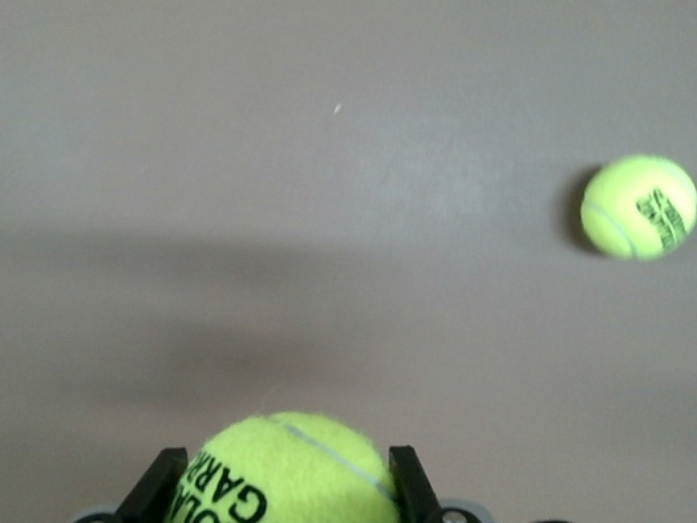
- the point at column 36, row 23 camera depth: 15 inches
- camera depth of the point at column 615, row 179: 14 inches
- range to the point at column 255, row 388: 16 inches
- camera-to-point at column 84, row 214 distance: 15 inches
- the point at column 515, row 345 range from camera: 16 inches
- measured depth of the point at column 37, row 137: 15 inches
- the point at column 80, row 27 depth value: 15 inches
